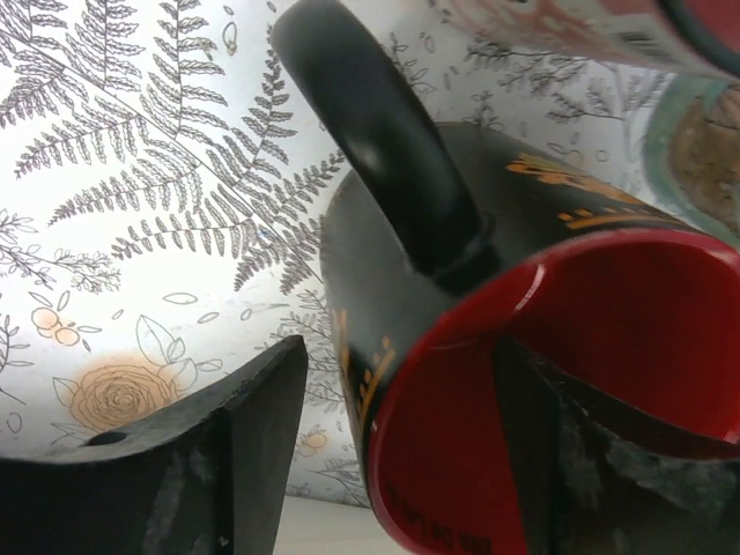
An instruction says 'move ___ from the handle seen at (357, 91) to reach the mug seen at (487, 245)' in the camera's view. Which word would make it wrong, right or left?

Left.

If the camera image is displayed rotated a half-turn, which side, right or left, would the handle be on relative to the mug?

Right.

